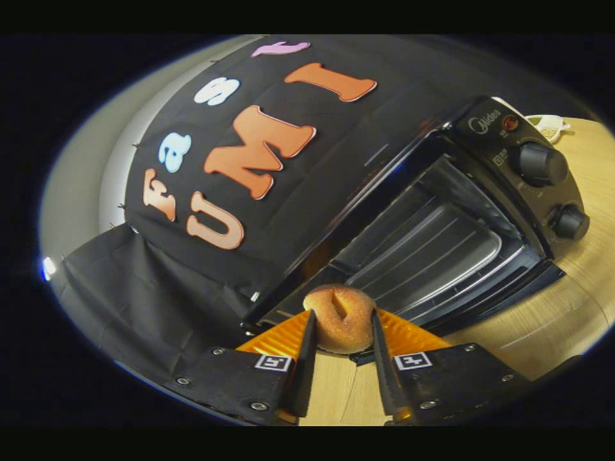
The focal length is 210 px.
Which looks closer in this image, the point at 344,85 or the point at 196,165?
the point at 344,85

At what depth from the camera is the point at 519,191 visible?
0.084 m

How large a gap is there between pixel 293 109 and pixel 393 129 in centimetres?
35.7

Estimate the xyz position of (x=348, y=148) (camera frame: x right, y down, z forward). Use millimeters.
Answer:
(132, -330, 667)

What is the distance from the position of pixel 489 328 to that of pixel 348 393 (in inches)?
9.43

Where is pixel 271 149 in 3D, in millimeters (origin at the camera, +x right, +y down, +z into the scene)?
(-143, -345, 725)

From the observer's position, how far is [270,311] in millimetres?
236

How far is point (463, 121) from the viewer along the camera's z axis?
0.259ft

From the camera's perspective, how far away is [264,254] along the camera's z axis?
1020mm

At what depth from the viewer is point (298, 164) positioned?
738mm

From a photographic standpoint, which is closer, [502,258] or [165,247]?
[502,258]

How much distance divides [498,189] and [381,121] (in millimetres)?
646

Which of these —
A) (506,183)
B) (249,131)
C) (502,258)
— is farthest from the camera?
(249,131)

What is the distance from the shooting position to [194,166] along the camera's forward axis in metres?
0.816

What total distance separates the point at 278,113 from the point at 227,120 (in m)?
0.227

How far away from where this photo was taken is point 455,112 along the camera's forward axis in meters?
0.081

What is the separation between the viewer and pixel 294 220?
2.874ft
